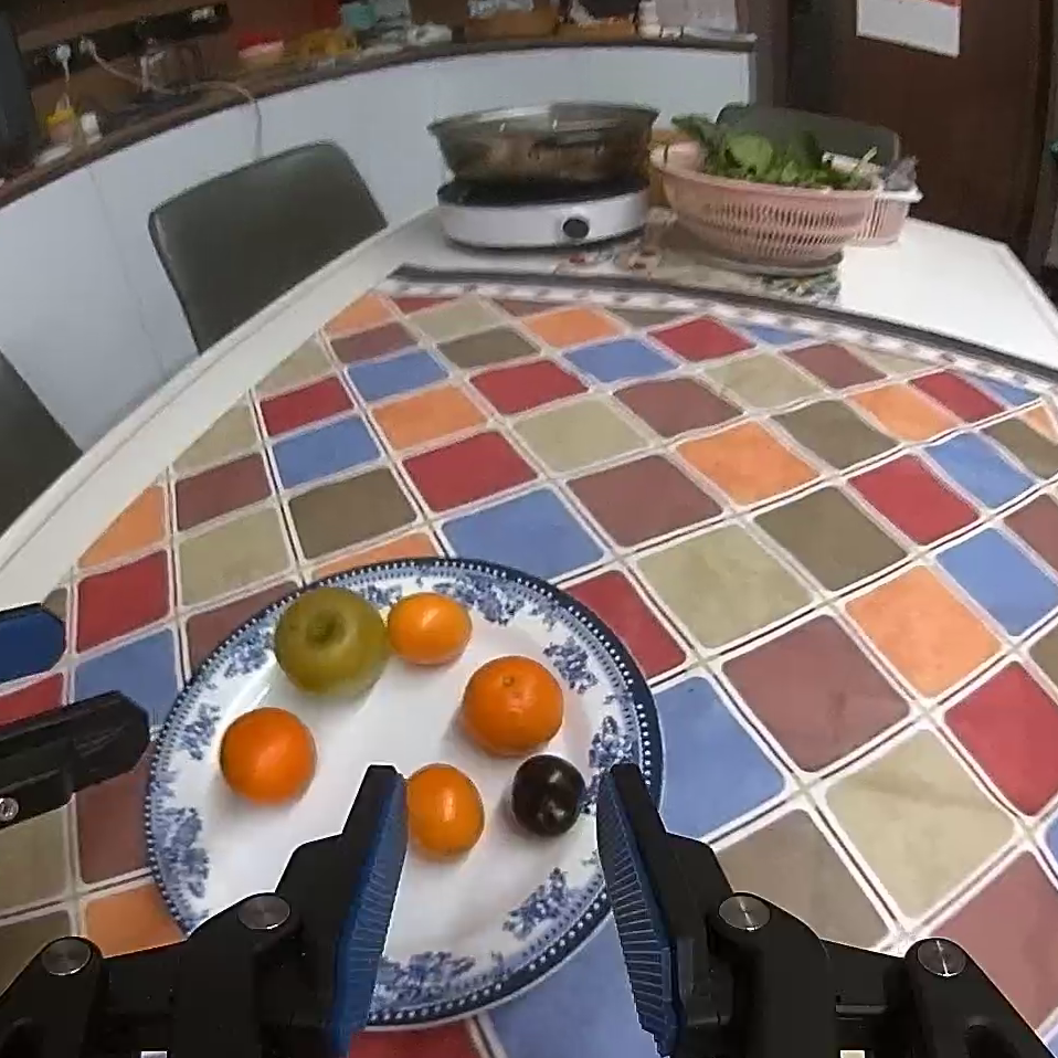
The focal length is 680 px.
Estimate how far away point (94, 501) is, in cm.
44.1
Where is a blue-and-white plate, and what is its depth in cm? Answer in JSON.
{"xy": [559, 947], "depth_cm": 20.4}
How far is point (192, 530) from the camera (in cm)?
40.0
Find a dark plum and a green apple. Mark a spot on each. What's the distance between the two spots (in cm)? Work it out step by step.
Dark plum: pixel (548, 794), depth ≈ 23.1 cm
Green apple: pixel (329, 641), depth ≈ 27.0 cm
Difference across the image ≈ 10.0 cm
Depth difference = 27.0 - 23.1 = 3.9 cm
Distance = √(difference across the image² + depth difference²) = √(10.0² + 3.9²) = 10.7 cm
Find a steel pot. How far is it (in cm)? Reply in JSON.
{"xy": [545, 173], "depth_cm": 59.9}
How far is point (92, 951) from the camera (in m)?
0.065
